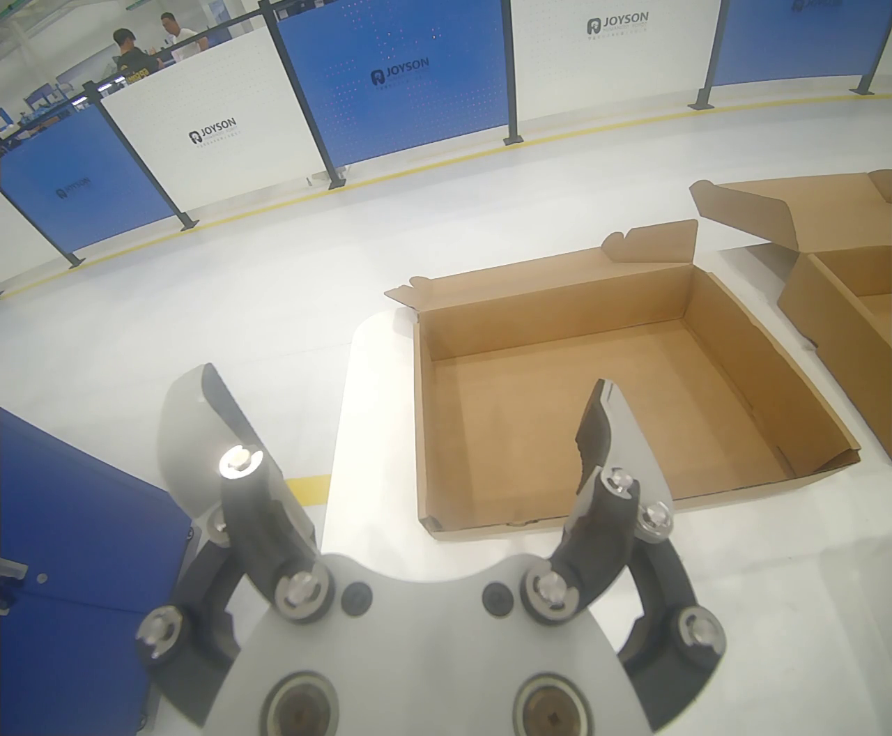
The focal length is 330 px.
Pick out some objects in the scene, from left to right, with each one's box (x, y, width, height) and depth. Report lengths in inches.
black barrier post: [84, 81, 115, 150], 84.1 in
white barrier panel: [104, 28, 220, 182], 94.6 in
black barrier post: [259, 0, 87, 190], 75.3 in
blue barrier panel: [279, 0, 229, 166], 89.5 in
open cardboard box: [387, 220, 472, 316], 15.7 in
black barrier post: [501, 0, 22, 146], 102.3 in
white barrier panel: [512, 0, 208, 120], 86.2 in
black barrier post: [688, 0, 43, 110], 93.5 in

